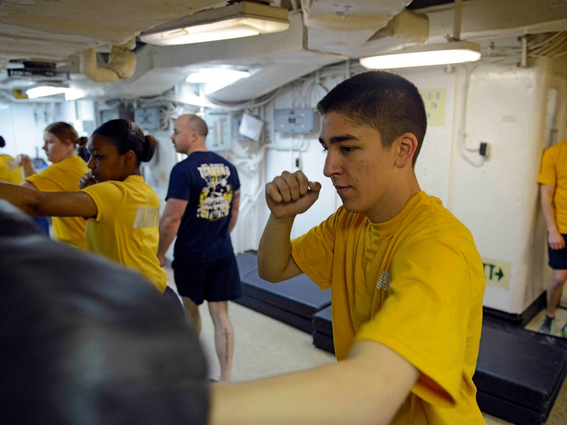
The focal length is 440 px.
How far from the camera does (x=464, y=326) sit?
0.86m

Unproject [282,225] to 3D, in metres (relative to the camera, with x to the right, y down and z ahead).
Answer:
(0.00, 0.05, 1.48)

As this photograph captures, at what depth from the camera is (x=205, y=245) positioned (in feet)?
10.4

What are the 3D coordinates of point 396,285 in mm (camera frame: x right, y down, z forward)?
(219, 142, 848)

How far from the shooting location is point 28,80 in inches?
180

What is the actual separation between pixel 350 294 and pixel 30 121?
8385 millimetres

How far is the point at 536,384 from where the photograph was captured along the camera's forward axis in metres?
2.65

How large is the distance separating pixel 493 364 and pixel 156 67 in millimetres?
3983

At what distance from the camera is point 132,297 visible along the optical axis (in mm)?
364

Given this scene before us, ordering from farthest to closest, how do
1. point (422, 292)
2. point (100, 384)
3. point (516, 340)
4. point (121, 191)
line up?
point (516, 340), point (121, 191), point (422, 292), point (100, 384)

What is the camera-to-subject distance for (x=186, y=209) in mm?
3189

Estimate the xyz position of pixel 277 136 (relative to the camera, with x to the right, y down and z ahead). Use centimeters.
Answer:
(-7, -96, 543)

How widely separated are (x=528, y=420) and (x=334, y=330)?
6.52ft

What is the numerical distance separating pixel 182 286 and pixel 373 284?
222cm

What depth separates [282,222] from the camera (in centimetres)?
147

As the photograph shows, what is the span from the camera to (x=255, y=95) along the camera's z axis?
5.23 m

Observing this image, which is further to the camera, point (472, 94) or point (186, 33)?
point (472, 94)

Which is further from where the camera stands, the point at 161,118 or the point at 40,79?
the point at 161,118

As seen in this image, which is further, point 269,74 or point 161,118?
point 161,118

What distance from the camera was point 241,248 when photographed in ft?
19.1

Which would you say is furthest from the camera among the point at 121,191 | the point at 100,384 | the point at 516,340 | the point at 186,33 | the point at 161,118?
the point at 161,118

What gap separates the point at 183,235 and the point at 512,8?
2940mm

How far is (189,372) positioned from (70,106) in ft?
26.7
